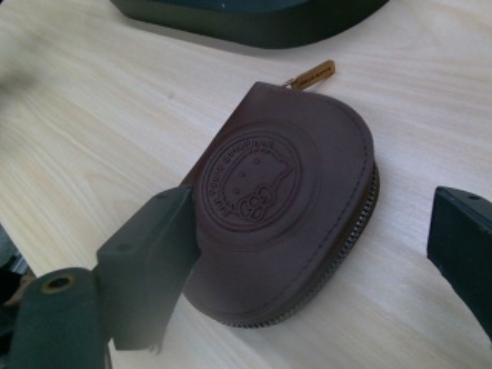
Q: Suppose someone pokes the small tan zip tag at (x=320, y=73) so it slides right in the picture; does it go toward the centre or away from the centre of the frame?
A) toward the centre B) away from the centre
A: B
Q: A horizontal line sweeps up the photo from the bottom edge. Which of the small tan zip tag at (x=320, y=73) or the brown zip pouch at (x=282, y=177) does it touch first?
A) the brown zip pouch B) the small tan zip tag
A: A
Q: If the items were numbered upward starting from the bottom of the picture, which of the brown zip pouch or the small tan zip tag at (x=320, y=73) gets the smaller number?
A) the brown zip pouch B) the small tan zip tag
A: A
